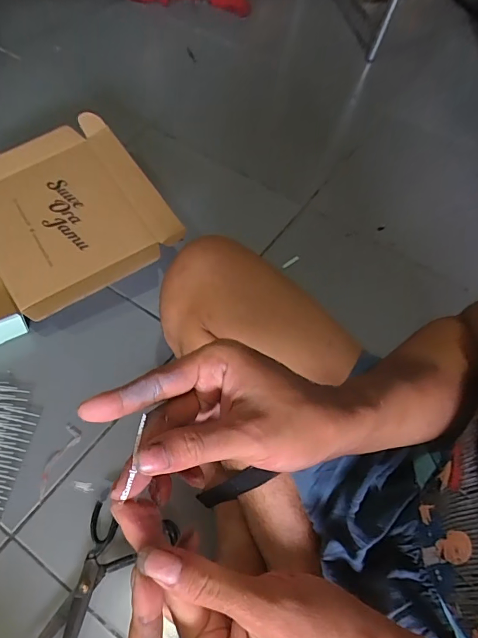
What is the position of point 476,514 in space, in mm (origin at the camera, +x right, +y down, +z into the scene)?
(161, 140, 300)

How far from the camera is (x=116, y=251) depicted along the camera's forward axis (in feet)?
2.248

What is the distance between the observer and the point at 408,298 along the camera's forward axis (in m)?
0.861

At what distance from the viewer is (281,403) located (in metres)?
0.224

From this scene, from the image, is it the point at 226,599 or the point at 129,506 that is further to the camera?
the point at 129,506

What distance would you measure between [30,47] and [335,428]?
1.247 meters

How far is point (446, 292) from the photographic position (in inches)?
34.09

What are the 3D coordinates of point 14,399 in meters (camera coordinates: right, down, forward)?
(-0.349, 0.125, 0.573)

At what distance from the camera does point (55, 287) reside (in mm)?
636

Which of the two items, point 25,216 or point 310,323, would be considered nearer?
point 310,323

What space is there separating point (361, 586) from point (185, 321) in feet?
1.041

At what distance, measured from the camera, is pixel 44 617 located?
41.8cm

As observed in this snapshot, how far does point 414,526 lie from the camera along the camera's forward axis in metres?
0.403

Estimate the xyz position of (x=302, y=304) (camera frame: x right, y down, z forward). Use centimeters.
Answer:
(6.5, -0.9, 50.1)

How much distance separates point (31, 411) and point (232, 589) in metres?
0.509

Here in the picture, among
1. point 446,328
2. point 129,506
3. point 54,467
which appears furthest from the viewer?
point 54,467

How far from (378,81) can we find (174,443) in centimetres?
147.8

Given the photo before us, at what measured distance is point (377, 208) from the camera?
97.0 centimetres

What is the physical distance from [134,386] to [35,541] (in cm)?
42.2

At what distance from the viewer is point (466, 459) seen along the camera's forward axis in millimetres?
322

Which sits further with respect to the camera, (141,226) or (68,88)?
(68,88)

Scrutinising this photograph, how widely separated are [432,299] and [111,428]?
25.14 inches

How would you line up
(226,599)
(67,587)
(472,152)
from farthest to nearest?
(472,152) → (67,587) → (226,599)
